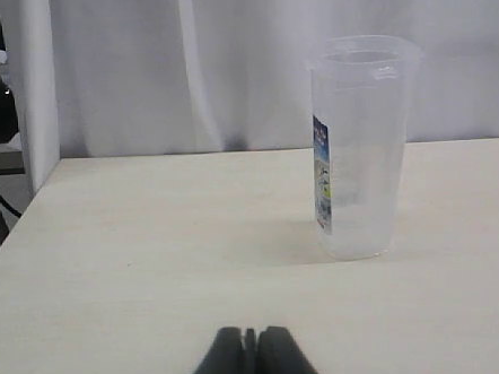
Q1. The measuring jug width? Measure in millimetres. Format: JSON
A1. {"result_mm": 72}

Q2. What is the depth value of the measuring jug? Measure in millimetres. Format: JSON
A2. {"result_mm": 418}

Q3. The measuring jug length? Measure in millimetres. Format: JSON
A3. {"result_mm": 181}

